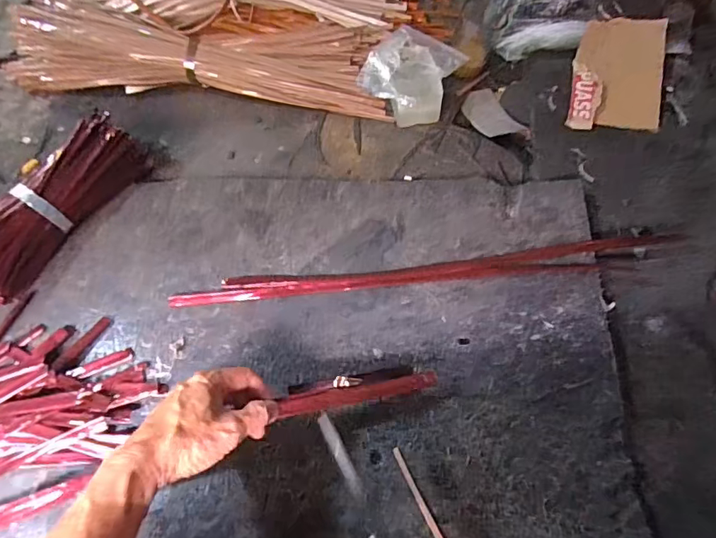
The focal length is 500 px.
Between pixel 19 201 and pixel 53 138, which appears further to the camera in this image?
pixel 53 138

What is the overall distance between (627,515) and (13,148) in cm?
84.8

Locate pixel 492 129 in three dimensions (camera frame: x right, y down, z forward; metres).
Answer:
(0.183, -0.188, 0.681)

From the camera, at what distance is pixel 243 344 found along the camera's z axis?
0.55 metres

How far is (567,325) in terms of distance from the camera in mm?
539

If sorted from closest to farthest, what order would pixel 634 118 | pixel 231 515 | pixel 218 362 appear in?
pixel 231 515 < pixel 218 362 < pixel 634 118

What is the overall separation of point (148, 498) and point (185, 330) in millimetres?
225

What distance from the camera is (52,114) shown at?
0.71m

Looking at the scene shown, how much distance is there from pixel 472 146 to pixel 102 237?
477 millimetres

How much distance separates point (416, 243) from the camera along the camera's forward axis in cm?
58.5

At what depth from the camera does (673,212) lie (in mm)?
621

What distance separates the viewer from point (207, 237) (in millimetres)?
589

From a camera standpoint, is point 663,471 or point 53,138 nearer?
point 663,471

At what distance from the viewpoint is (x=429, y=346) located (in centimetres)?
54.0

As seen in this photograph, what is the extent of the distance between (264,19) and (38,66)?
0.33 meters

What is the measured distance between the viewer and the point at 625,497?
482 mm

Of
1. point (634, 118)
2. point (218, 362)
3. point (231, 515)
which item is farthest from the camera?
point (634, 118)

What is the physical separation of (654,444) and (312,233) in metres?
0.43

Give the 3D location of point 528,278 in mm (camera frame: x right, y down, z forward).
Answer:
(192, 11, 565)

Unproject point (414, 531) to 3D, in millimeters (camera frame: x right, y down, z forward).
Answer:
(52, 244, 467)

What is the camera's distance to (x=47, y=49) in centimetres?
70.5

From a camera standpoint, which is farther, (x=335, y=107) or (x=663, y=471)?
(x=335, y=107)

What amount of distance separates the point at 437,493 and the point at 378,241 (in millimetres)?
274
